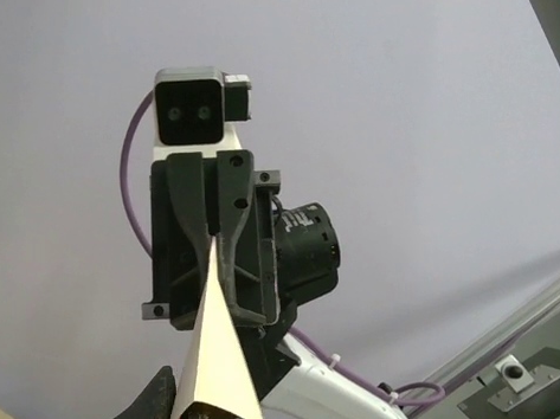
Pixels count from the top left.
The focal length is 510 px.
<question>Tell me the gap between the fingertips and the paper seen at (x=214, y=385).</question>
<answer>Around 3.5 cm.</answer>
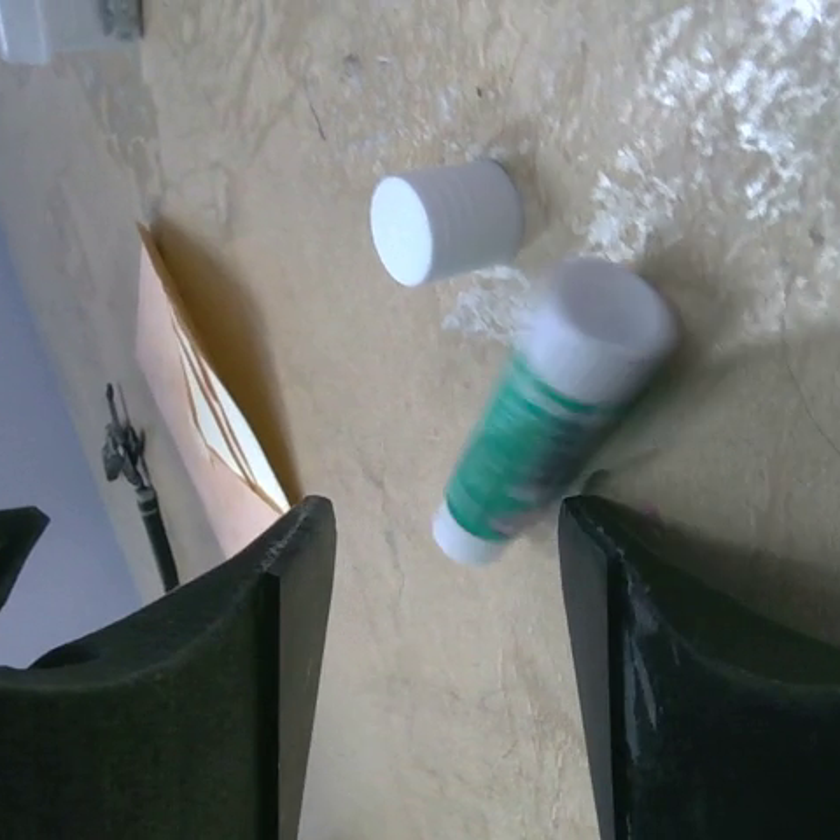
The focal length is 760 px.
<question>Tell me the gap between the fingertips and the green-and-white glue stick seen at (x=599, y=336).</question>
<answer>Around 5.9 cm.</answer>
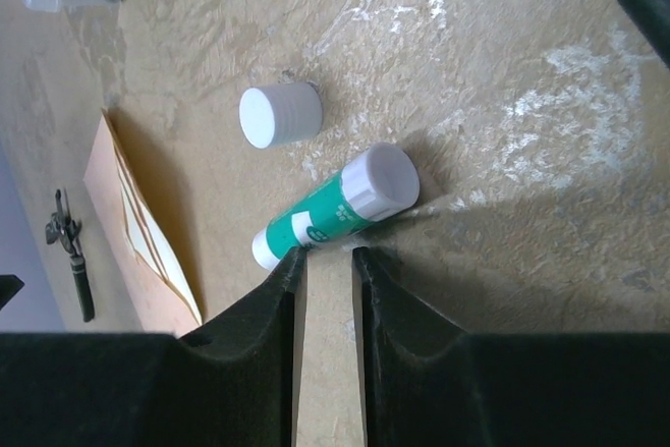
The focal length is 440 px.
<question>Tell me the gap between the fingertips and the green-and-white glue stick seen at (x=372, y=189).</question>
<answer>Around 4.6 cm.</answer>
